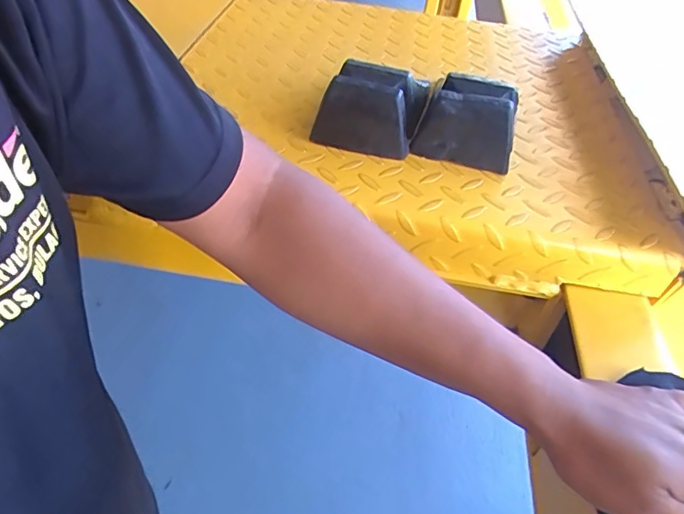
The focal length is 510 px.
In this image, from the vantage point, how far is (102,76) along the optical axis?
246 millimetres

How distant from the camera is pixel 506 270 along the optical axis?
454mm

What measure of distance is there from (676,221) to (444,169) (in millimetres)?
206

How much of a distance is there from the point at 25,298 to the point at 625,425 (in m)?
0.33

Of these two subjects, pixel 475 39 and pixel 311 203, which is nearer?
pixel 311 203

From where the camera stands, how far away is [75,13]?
0.762ft

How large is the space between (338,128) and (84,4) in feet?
0.90

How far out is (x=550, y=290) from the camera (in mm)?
457

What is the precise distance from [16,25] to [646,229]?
46.1 centimetres

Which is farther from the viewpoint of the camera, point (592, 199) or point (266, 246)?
point (592, 199)

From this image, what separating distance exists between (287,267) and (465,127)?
0.23 m

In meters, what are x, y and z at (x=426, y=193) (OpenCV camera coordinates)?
(0.075, -0.056, 0.456)

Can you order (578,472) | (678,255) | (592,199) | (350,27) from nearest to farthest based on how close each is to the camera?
(578,472) < (678,255) < (592,199) < (350,27)

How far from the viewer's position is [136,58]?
259 millimetres

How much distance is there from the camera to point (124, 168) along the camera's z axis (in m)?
0.27

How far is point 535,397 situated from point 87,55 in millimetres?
308

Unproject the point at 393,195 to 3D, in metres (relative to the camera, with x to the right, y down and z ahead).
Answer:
(0.045, -0.053, 0.449)

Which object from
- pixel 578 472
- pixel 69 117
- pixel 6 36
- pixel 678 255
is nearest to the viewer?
pixel 6 36

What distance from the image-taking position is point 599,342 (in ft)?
1.47

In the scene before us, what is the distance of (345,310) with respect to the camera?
13.71 inches

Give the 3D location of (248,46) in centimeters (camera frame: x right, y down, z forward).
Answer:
(-11.8, -26.5, 64.9)

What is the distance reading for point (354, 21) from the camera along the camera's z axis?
0.73 meters

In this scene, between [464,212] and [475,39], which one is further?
[475,39]
